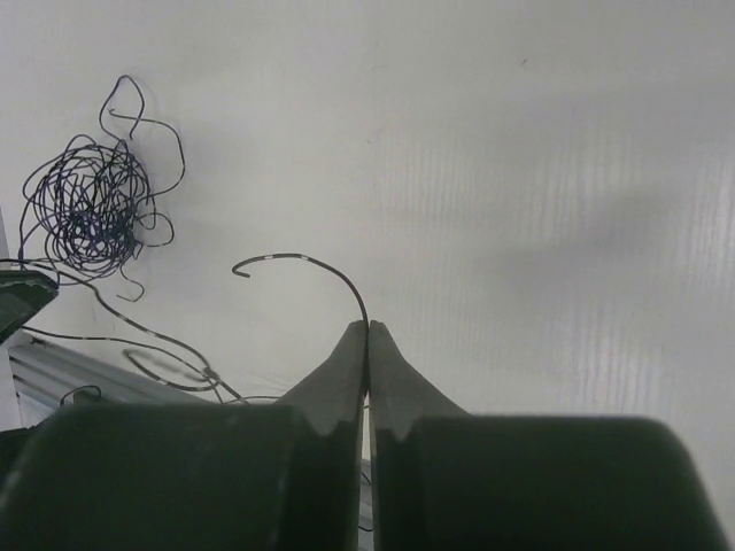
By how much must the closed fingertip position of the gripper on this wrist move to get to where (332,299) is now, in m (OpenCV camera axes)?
(-0.025, -0.005, 0.170)

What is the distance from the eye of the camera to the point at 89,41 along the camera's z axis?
41.9 centimetres

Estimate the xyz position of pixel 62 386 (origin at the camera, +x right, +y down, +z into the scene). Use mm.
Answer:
(-406, 139, 588)

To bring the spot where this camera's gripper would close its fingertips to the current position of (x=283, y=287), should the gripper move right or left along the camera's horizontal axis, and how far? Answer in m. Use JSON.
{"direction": "left", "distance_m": 0.064}

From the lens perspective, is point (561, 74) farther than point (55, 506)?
Yes

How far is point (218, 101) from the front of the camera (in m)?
0.343

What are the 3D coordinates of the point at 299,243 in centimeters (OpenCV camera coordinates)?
(-5.1, -2.7, 32.6)

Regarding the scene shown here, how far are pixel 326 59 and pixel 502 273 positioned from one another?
0.575ft

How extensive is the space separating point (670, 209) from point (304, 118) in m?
0.222

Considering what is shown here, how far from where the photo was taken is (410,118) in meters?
0.263

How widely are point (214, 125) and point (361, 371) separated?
0.313 metres

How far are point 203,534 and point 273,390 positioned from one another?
356 mm

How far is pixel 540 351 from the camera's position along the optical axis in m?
0.248

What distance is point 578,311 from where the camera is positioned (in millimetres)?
234

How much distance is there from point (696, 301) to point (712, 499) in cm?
10.0

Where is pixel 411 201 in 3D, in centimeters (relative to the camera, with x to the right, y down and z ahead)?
(2.6, -4.9, 27.3)

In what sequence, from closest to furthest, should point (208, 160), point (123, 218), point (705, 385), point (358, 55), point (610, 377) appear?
point (705, 385) → point (610, 377) → point (358, 55) → point (208, 160) → point (123, 218)

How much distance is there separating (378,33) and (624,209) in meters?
0.170

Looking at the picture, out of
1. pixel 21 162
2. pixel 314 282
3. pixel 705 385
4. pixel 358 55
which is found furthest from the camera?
pixel 21 162

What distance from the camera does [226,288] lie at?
1.242 feet

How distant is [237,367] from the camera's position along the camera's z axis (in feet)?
1.283

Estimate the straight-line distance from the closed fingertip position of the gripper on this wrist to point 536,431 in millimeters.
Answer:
117

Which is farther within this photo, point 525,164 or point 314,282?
point 314,282

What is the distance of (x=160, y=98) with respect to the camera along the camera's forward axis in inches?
14.94

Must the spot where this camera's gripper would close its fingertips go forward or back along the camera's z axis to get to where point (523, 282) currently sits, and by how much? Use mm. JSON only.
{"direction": "forward", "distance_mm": 97}

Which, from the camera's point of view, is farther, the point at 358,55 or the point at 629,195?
the point at 358,55

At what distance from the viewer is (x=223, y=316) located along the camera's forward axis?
387mm
